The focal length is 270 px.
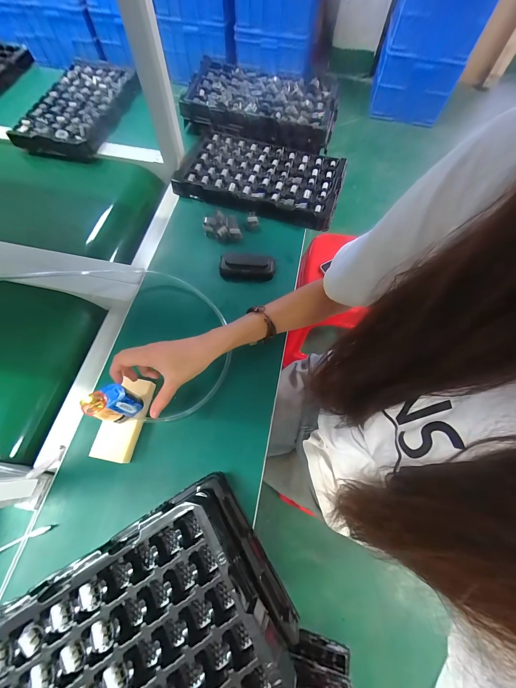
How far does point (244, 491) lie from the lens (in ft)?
1.30

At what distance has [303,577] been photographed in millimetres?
931

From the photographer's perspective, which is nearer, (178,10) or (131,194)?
(131,194)

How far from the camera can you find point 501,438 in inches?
7.51

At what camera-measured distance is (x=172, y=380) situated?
14.78 inches

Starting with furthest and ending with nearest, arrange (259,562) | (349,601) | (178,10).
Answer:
(178,10), (349,601), (259,562)

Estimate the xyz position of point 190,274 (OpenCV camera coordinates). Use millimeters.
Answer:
(-135, -138, 542)

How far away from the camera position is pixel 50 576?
1.150 ft

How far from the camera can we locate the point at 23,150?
694mm

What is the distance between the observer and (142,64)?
1.697 ft

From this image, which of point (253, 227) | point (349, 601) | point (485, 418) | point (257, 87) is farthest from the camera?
point (349, 601)

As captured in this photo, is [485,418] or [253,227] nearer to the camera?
[485,418]

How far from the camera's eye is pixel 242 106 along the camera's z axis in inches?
26.31

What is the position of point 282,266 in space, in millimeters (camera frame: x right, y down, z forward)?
(52, -162, 576)

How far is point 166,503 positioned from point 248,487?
0.12 m

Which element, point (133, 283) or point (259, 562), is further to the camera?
point (133, 283)

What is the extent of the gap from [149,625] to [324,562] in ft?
2.90

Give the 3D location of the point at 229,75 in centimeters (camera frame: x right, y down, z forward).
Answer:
(-7.6, -70.5, 71.8)

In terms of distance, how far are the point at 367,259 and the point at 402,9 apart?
8.104ft

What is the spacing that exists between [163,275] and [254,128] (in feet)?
1.48

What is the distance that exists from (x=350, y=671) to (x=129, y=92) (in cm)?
180.7

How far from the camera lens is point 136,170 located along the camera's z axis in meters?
0.68

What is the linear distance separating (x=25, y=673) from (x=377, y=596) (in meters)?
0.96
